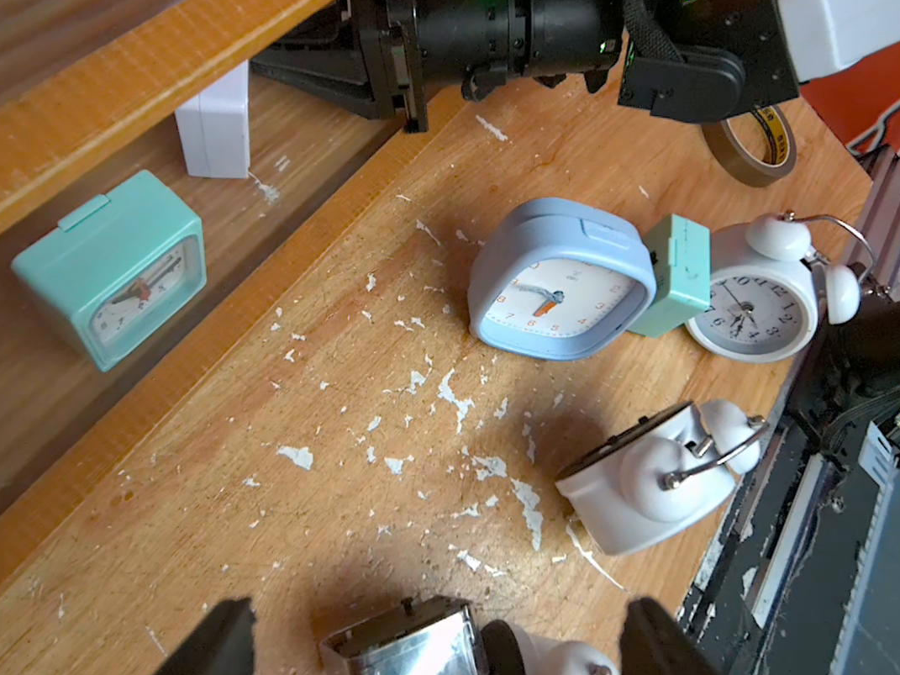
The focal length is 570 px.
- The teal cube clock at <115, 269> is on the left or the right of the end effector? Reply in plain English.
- For the teal cube clock at <115, 269>, it's left.
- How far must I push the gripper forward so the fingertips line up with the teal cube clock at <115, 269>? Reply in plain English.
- The teal cube clock at <115, 269> is 12.7 centimeters ahead.
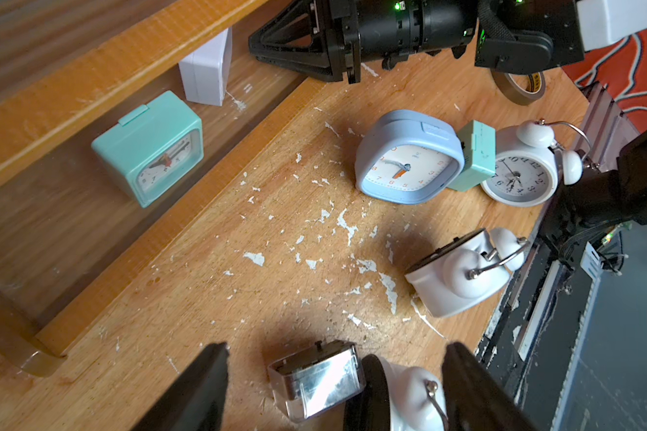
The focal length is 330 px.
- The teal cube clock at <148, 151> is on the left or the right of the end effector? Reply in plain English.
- For the teal cube clock at <148, 151>, it's left.
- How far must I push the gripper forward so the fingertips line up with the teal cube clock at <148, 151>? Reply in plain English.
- The teal cube clock at <148, 151> is 12.5 centimeters ahead.
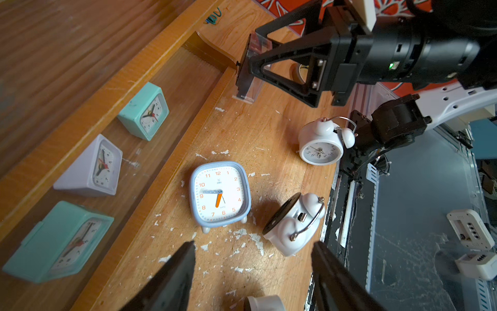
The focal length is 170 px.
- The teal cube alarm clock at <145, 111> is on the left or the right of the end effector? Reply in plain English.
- For the teal cube alarm clock at <145, 111>, it's left.
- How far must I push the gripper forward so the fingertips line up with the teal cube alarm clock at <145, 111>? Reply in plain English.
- The teal cube alarm clock at <145, 111> is 16.8 centimeters ahead.
